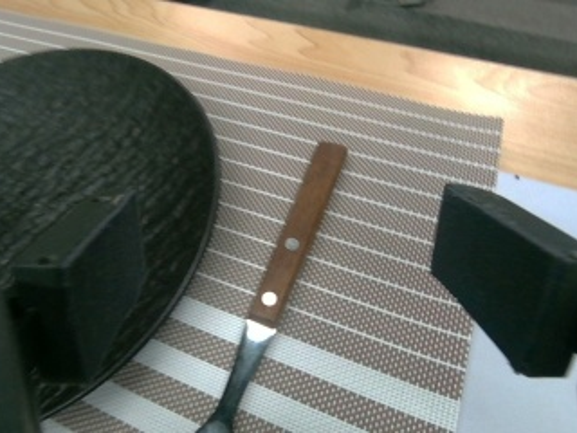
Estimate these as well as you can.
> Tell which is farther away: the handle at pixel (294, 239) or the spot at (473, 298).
handle at pixel (294, 239)
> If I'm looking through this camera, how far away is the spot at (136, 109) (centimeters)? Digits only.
21.0
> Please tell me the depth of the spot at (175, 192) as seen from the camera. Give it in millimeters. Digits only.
183
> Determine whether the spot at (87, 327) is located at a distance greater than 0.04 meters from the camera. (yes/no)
Yes
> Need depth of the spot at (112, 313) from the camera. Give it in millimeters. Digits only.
80
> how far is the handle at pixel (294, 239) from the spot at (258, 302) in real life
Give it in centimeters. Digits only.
3.3
